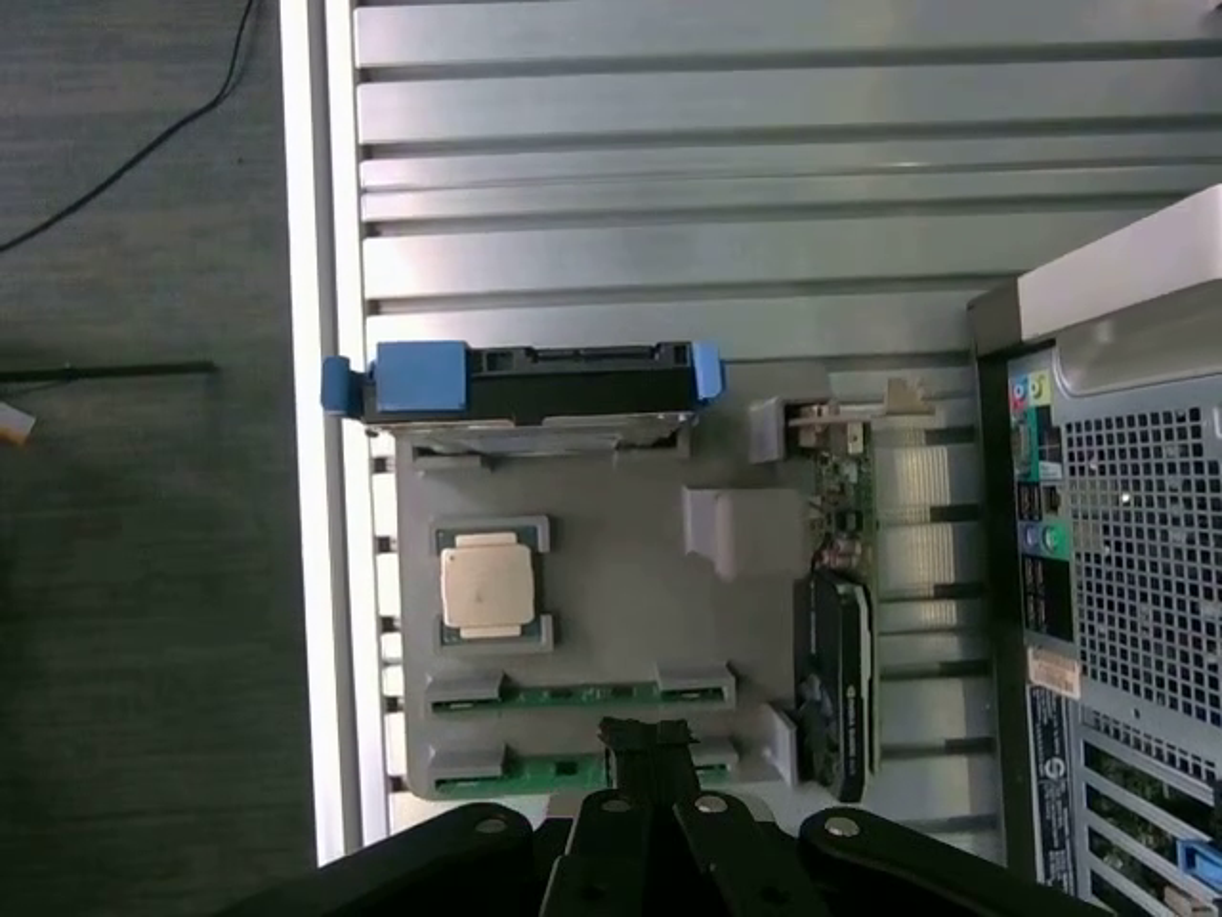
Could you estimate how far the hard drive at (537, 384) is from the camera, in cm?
around 22.3 cm
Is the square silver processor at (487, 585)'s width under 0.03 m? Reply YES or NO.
NO
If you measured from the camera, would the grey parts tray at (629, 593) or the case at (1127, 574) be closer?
the case
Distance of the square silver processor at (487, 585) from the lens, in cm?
around 35.6 cm
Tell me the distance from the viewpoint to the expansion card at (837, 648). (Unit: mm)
around 303 mm
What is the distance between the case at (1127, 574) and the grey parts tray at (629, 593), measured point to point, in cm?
around 21.0 cm
